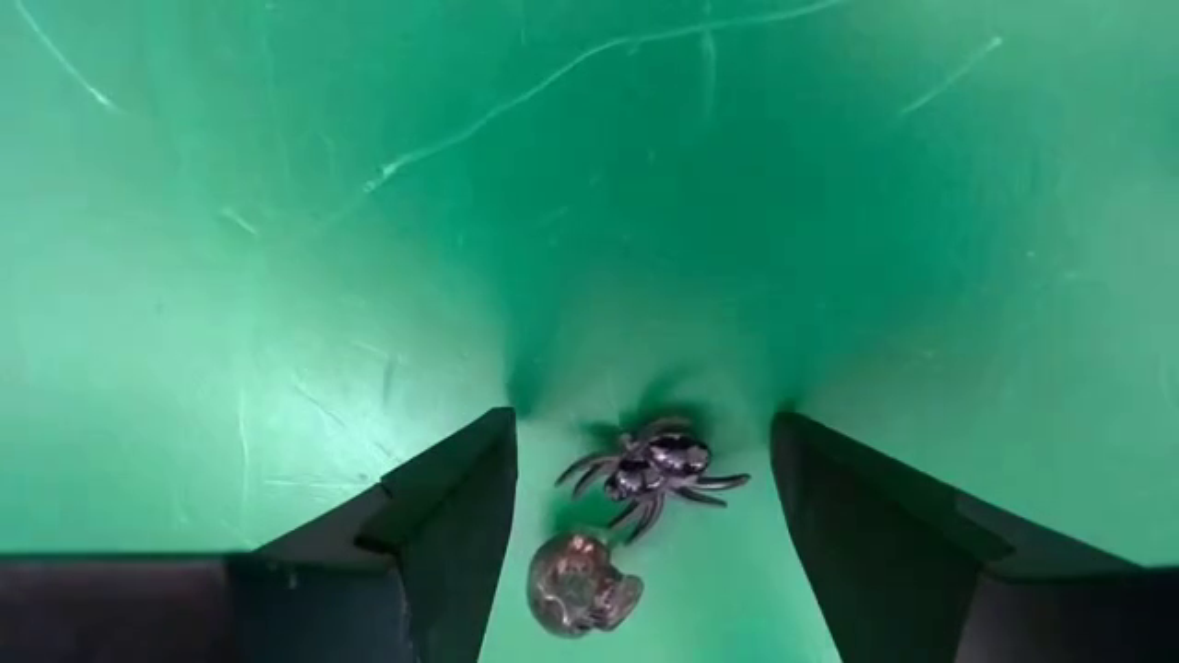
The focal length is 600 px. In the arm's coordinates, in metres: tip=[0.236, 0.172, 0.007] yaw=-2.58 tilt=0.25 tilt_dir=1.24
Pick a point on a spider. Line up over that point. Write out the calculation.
Spider: pixel (649, 468)
Going straight down, the gripper lands at: (652, 434)
Offset right in the picture ≈ -0.001 m
Offset up in the picture ≈ -0.003 m
Picture right, in the arm's axes = (cos(yaw), sin(yaw)) = (cos(-2.58), sin(-2.58)) = (-0.846, -0.533)
Picture up, in the arm's axes = (-sin(yaw), cos(yaw)) = (0.533, -0.846)
Move = offset right × picture right + offset up × picture up = -0.001 × (-0.846, -0.533) + (-0.003) × (0.533, -0.846) = (-0.001, 0.003) m
Target = tip + move = (0.236, 0.172) + (-0.001, 0.003) = (0.235, 0.175) m
Distance to move = √((-0.001)² + 0.003²) = 0.003 m
Lined up before the move (within 0.02 m)? 0.003 < 0.02, so yes
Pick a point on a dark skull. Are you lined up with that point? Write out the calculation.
Dark skull: pixel (584, 581)
Going straight down, the gripper lands at: (652, 434)
Offset right in the picture ≈ -0.010 m
Offset up in the picture ≈ -0.023 m
Picture right, in the arm's axes = (cos(yaw), sin(yaw)) = (cos(-2.58), sin(-2.58)) = (-0.846, -0.533)
Picture up, in the arm's axes = (-sin(yaw), cos(yaw)) = (0.533, -0.846)
Move = offset right × picture right + offset up × picture up = -0.010 × (-0.846, -0.533) + (-0.023) × (0.533, -0.846) = (-0.004, 0.025) m
Target = tip + move = (0.236, 0.172) + (-0.004, 0.025) = (0.232, 0.197) m
Distance to move = √((-0.004)² + 0.025²) = 0.025 m
Lined up (within 0.02 m)? 0.025 ≥ 0.02, so no
